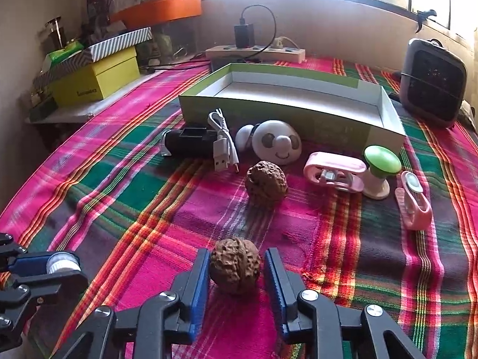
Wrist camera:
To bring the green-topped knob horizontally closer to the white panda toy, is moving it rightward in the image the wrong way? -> yes
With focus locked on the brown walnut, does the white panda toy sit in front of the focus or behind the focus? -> behind the focus
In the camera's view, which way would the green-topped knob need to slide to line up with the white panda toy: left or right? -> left
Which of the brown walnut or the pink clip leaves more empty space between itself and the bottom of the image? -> the pink clip
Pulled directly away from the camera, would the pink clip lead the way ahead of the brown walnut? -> yes
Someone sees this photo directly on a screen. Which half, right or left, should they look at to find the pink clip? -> right
